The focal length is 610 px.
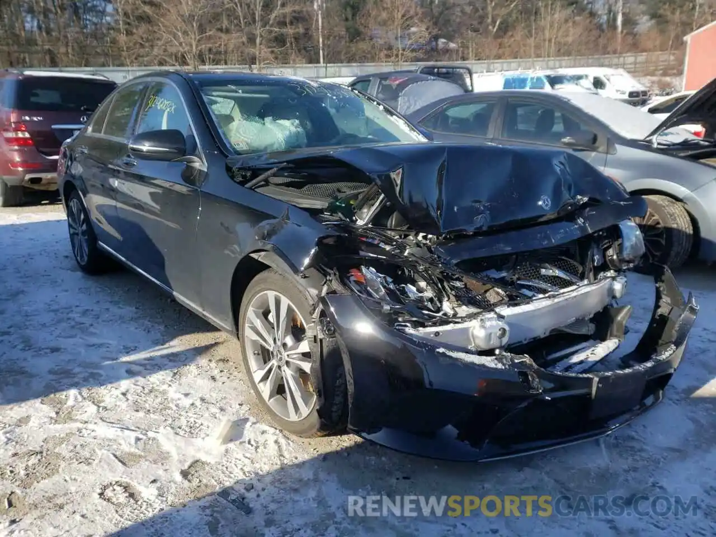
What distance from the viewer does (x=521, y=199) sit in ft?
9.33

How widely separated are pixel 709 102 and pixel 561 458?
3793 millimetres

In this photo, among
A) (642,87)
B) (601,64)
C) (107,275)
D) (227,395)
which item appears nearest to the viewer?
(227,395)

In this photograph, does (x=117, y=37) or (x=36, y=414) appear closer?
(x=36, y=414)

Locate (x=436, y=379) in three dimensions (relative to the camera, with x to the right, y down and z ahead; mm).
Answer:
(296, 418, 2281)

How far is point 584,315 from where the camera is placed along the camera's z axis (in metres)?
2.89

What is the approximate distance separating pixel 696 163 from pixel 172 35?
24704 mm

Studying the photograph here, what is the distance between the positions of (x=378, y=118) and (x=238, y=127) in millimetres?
1162

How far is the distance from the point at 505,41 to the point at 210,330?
4206 cm

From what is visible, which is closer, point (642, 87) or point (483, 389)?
point (483, 389)

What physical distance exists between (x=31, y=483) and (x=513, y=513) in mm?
2050

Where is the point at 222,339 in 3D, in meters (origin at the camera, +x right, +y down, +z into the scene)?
(-0.91, 0.48, 4.09)

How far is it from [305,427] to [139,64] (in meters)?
30.5

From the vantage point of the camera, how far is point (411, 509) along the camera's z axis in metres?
2.47

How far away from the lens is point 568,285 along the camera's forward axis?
294 centimetres

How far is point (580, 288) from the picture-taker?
2875mm

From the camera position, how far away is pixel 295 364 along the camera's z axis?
289 cm

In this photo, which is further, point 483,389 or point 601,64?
point 601,64

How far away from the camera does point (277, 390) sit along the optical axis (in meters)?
3.05

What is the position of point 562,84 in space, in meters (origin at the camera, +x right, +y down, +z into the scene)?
(6.85, -6.16, 20.30)

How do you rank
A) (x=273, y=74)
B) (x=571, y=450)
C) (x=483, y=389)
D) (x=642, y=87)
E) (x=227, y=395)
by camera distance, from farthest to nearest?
(x=642, y=87) > (x=273, y=74) > (x=227, y=395) > (x=571, y=450) > (x=483, y=389)

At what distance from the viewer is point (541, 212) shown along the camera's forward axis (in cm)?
284

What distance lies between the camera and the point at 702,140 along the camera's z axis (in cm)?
556
